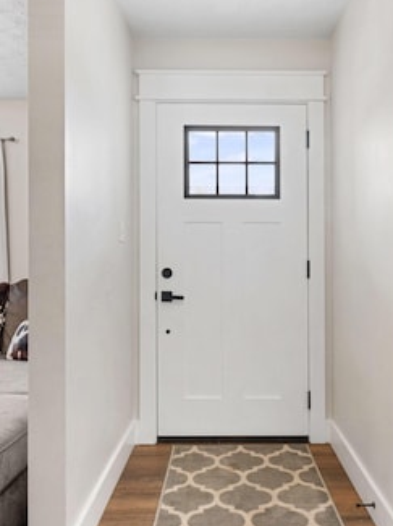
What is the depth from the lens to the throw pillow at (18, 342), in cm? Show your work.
Edges: (24, 320), (21, 360)
True span parallel to the image plane ≈ 27.0 cm
Span in pixels = sqrt((24 - 21)^2 + (360 - 320)^2) = 40 px
Focal length ≈ 520 px
Distance from the camera = focal length * true span / span in pixels = 520 * 27.0 / 40 = 351.0 cm
